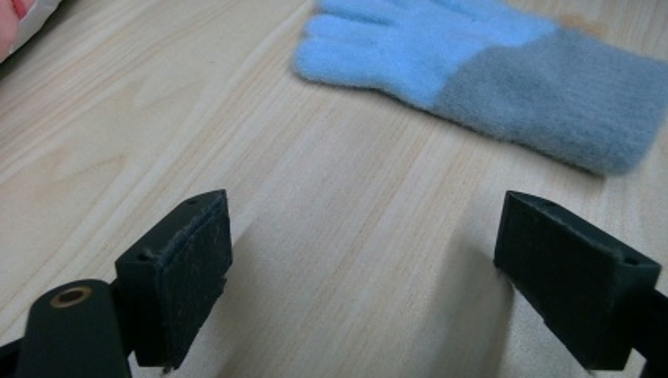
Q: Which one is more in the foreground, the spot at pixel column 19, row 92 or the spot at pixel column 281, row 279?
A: the spot at pixel column 281, row 279
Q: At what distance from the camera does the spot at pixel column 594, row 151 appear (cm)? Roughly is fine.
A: around 11 cm
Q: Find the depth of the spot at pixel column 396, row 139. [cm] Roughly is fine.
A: around 12 cm
